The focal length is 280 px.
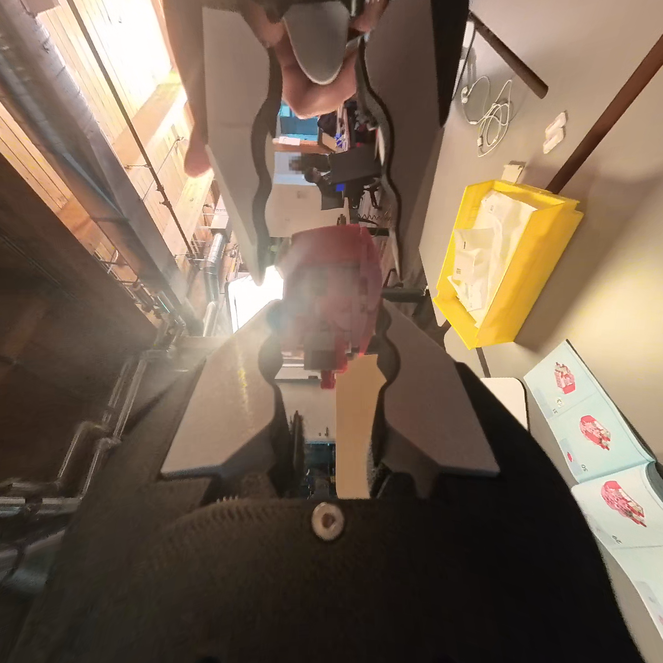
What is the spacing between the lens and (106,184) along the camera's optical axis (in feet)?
6.62

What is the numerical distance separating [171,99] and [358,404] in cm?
521.8

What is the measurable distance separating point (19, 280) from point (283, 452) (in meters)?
3.15

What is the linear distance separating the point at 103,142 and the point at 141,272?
1.11m

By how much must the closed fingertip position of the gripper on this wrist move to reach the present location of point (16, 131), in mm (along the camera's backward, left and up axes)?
(-2066, 2513, 1584)

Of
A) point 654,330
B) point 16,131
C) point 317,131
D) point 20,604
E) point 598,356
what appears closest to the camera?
point 654,330

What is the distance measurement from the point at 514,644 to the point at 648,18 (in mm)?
667

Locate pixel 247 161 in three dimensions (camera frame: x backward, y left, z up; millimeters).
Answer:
(-111, 34, 68)

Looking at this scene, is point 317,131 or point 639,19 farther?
point 317,131

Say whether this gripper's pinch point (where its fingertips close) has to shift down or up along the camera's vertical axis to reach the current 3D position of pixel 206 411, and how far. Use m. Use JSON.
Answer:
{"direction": "down", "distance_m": 0.037}

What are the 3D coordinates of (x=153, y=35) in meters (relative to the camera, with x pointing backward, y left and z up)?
(-3.835, 2.459, 4.087)

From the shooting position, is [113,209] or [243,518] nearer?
[243,518]

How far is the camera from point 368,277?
11.9cm

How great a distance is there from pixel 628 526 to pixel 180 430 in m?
0.54

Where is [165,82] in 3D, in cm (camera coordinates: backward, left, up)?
(-409.7, 244.9, 366.9)

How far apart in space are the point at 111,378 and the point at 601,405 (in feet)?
11.90

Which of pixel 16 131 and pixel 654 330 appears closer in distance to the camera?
pixel 654 330

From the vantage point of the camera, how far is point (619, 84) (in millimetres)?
388

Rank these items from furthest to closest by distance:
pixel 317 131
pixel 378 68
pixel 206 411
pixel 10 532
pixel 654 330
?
pixel 317 131
pixel 10 532
pixel 654 330
pixel 378 68
pixel 206 411

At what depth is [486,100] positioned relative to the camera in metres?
0.69

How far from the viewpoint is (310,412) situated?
14.362 feet

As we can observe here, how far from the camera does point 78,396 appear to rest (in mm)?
2513

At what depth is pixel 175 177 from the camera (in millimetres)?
4592

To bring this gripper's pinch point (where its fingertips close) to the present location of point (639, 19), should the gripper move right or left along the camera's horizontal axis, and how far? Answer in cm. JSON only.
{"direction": "right", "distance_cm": 40.6}

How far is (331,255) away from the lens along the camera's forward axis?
12.1 centimetres

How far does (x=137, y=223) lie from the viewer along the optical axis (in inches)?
93.10

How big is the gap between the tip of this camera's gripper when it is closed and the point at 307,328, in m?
0.04
